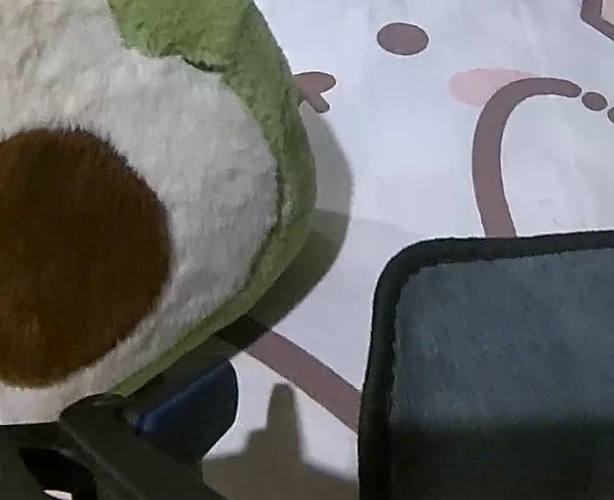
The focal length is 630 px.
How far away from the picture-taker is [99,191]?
5.71 inches

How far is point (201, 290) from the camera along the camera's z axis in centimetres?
17.0

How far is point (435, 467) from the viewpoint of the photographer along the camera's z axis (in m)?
0.164

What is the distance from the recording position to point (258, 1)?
30.7 cm

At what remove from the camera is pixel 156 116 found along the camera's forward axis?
0.148m

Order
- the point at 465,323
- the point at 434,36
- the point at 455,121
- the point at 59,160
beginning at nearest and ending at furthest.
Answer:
the point at 59,160
the point at 465,323
the point at 455,121
the point at 434,36

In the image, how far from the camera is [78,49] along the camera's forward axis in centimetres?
13.7

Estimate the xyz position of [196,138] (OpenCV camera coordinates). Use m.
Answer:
(-0.028, -0.027, 0.154)

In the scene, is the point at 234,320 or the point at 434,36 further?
the point at 434,36

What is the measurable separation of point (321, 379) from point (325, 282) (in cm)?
3.5

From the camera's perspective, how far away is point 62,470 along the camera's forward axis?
0.312 feet

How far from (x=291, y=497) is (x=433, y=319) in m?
0.069

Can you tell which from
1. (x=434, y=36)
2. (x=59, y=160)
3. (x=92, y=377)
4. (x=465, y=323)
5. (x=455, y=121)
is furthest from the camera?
(x=434, y=36)

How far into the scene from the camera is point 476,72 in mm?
267

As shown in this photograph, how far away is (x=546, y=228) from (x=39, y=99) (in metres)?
0.174

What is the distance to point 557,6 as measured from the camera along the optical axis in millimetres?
292

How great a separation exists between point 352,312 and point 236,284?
0.154 feet

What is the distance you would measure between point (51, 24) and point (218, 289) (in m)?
0.083

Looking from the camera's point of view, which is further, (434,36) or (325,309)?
(434,36)

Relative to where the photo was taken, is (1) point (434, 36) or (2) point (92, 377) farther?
(1) point (434, 36)

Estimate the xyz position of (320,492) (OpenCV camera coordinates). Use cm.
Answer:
(0.2, 7.1, 17.6)

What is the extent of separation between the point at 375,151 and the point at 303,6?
106 mm

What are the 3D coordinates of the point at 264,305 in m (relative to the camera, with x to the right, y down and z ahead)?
(-0.015, 0.019, 0.213)
